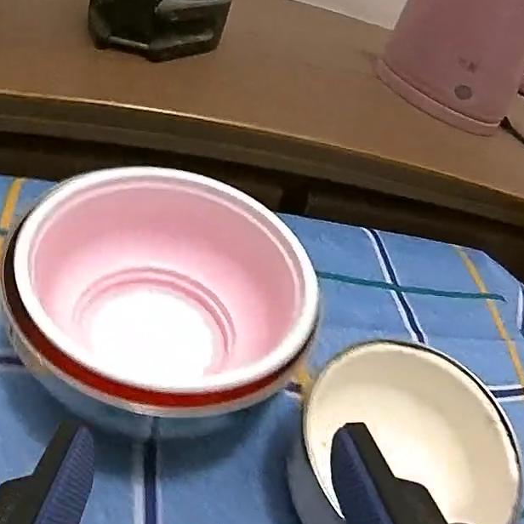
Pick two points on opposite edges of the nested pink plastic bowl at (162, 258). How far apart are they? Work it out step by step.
Actual span ≈ 11.7 cm
Opposite edges: (13, 263), (317, 297)
Span in pixels = sqrt((317 - 13)^2 + (297 - 263)^2) = 306 px
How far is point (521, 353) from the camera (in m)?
0.311
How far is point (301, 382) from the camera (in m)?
0.255
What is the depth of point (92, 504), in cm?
19.4
